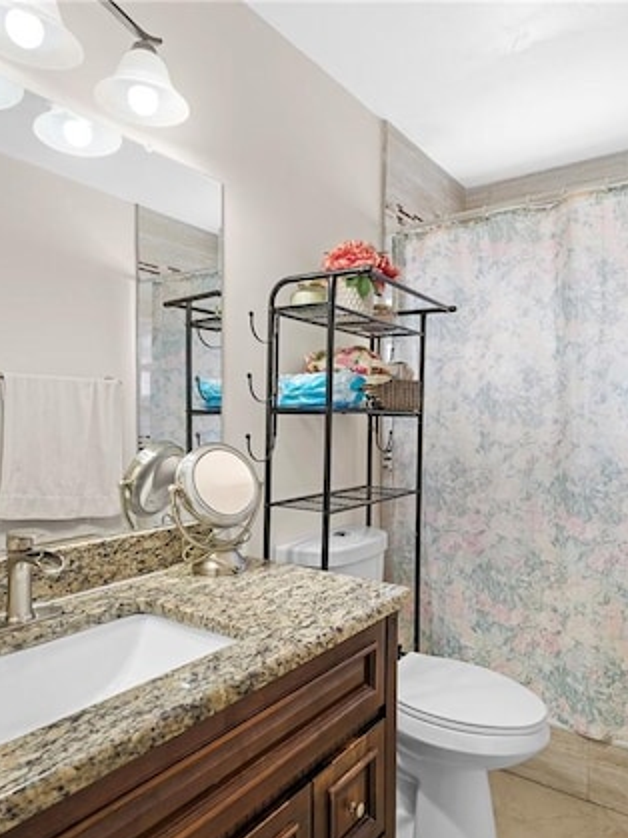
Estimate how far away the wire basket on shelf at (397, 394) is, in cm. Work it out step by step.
Opposite edges: (368, 396), (421, 396)
Actual span ≈ 17.1 cm
Apparent span = 421 − 368 = 53 px
Focal length ≈ 570 px
Distance from the camera = focal length × actual span ÷ apparent span = 570 × 17.1 ÷ 53 = 183.9 cm
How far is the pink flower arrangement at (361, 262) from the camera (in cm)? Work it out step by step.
Opposite edges: (327, 251), (383, 289)
Actual span ≈ 20.4 cm
Apparent span = √((383 − 327)² + (289 − 251)²) = 68 px
Distance from the camera = focal length × actual span ÷ apparent span = 570 × 20.4 ÷ 68 = 171.0 cm
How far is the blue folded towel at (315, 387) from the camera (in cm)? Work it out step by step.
Opposite edges: (278, 389), (365, 389)
Actual span ≈ 26.3 cm
Apparent span = 365 − 278 = 87 px
Distance from the camera = focal length × actual span ÷ apparent span = 570 × 26.3 ÷ 87 = 172.3 cm
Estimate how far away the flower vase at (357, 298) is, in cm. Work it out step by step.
Opposite edges: (336, 295), (376, 295)
Actual span ≈ 12.5 cm
Apparent span = 376 − 336 = 40 px
Distance from the camera = focal length × actual span ÷ apparent span = 570 × 12.5 ÷ 40 = 178.1 cm
